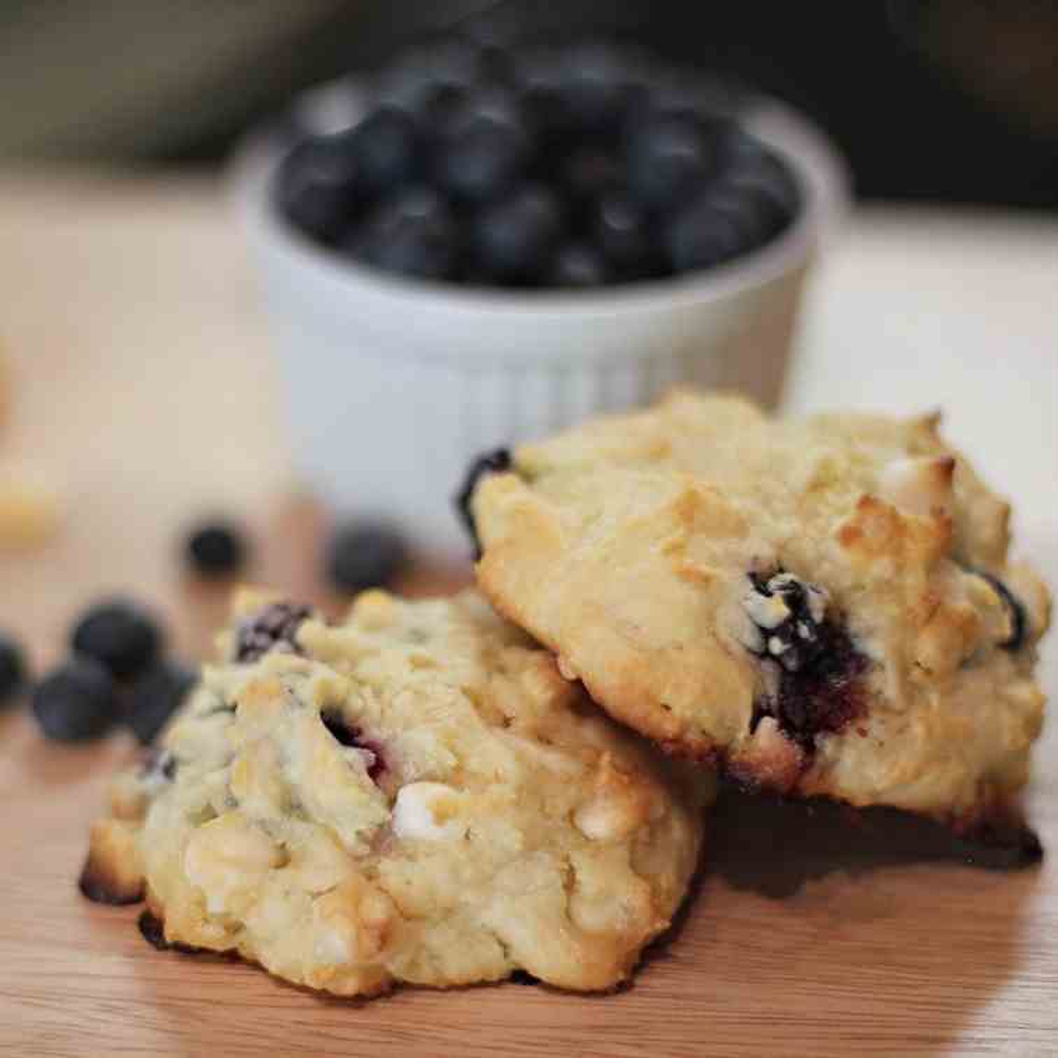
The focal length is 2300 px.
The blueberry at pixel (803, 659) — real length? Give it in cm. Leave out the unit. 1.9
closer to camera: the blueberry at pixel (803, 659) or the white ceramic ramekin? blueberry
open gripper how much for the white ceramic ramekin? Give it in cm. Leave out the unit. 8.4
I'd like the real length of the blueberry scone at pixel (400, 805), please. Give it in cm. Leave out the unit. 6.7
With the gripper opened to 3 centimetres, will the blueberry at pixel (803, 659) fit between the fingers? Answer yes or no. yes
